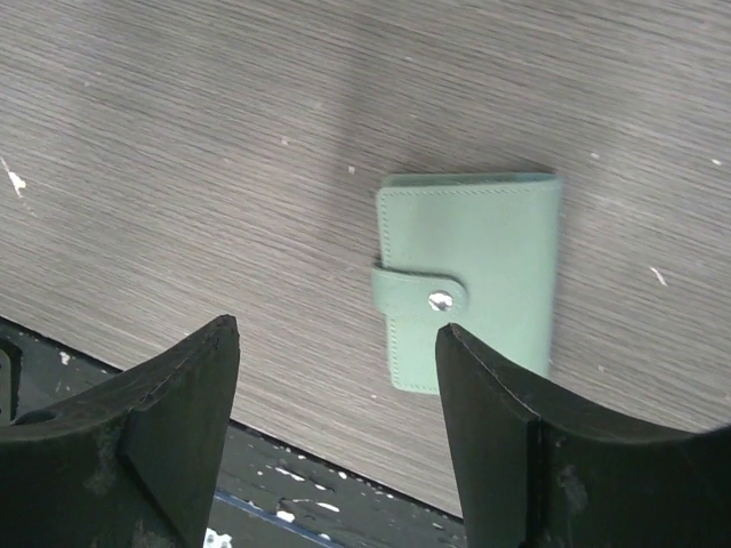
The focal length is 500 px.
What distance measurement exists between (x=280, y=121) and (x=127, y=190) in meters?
0.097

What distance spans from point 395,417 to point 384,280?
3.54 inches

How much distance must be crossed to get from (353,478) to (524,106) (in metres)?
0.228

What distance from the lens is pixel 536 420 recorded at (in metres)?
0.075

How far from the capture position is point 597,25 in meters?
0.191

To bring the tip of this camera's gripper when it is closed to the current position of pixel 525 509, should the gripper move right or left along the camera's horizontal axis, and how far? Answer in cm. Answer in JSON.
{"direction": "right", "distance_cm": 3.4}

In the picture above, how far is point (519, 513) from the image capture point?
0.079 metres

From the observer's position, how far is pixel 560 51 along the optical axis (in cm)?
19.7

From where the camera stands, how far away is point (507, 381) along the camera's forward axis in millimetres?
96

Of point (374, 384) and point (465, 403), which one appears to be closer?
point (465, 403)

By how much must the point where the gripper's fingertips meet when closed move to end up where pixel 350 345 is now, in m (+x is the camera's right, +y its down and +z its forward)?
(0.000, 0.021, 0.117)

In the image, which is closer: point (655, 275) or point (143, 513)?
point (143, 513)

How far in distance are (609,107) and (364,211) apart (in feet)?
0.364

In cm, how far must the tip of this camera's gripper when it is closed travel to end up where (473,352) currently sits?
4.8

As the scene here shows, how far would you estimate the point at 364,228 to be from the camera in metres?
0.241

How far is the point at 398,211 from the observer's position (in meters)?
0.219

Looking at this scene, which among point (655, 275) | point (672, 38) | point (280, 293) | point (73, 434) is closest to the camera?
point (73, 434)

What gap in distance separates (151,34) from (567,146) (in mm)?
195

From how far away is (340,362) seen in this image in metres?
0.272

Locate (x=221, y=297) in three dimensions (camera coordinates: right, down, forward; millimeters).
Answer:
(-81, 13, 272)

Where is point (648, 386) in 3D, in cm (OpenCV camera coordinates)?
(13.5, 5.4, 24.0)

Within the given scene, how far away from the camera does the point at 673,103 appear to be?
195mm

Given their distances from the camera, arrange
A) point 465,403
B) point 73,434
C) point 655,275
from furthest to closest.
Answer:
point 655,275 → point 465,403 → point 73,434

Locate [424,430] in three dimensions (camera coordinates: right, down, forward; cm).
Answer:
(3.3, 8.8, 27.6)

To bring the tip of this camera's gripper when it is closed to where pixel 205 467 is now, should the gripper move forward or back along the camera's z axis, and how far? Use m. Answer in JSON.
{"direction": "back", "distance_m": 0.038}

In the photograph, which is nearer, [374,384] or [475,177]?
[475,177]
